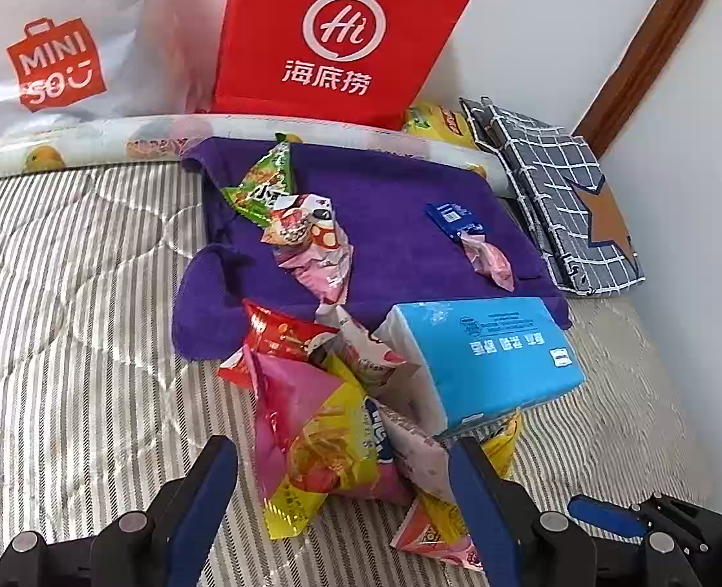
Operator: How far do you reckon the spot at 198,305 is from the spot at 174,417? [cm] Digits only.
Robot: 7.1
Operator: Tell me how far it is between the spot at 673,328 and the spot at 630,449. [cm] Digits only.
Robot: 37.6
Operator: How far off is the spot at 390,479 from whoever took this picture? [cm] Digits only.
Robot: 19.8
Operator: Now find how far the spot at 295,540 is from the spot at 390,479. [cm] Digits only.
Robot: 6.6
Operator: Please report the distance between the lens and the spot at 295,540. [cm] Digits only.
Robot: 19.0
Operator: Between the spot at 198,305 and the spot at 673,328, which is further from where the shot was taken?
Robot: spot at 673,328
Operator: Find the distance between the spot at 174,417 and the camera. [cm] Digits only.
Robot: 21.3
